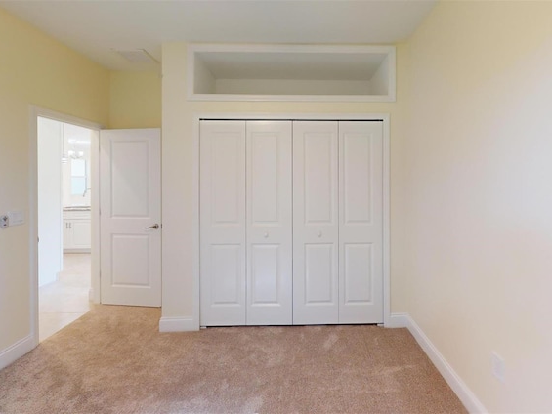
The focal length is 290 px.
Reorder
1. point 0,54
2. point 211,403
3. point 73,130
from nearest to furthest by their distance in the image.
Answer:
1. point 211,403
2. point 0,54
3. point 73,130

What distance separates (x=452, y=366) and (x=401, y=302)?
868mm

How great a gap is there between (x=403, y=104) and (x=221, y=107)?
175 cm

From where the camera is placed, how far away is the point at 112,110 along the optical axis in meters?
3.54

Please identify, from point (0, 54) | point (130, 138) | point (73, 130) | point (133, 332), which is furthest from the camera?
point (73, 130)

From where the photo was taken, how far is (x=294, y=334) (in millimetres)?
2669

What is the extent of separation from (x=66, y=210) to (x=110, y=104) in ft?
12.9

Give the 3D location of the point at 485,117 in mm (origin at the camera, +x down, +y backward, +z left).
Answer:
(-504, -1572, -1180)

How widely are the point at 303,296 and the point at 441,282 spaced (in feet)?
4.11

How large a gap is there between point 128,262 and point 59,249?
6.84ft

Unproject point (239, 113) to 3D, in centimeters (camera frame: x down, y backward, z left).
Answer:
(-89, -276, 34)

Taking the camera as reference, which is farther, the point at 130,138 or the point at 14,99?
the point at 130,138

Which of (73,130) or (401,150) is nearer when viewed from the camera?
(401,150)

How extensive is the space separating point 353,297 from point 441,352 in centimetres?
89

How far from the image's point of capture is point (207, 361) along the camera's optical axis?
90.2 inches

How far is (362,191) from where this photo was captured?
2777 mm

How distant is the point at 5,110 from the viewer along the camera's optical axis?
2299 millimetres

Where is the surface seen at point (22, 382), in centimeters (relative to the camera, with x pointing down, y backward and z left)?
(124, -210, 178)

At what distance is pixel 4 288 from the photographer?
2315 mm

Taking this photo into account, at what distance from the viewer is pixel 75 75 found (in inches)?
118

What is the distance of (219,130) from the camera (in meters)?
2.78

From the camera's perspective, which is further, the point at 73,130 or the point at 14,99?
the point at 73,130

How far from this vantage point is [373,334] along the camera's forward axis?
8.62 feet
